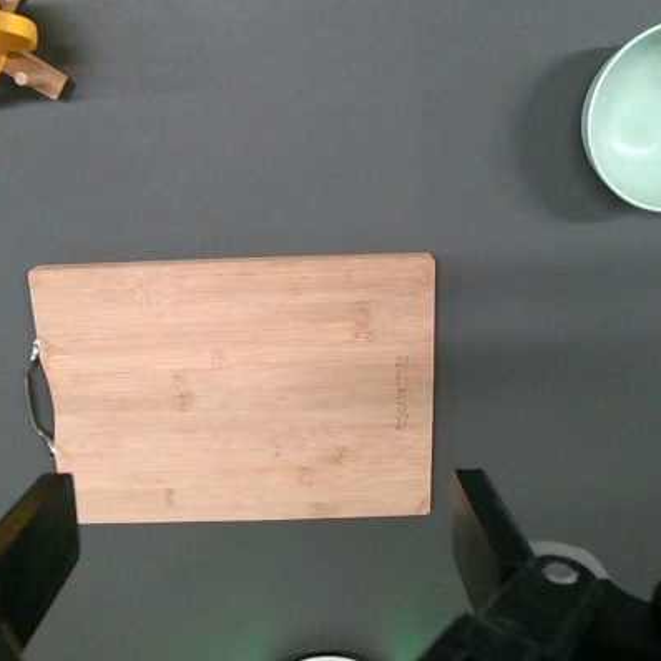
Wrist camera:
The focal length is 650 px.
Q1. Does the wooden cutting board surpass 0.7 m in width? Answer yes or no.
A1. no

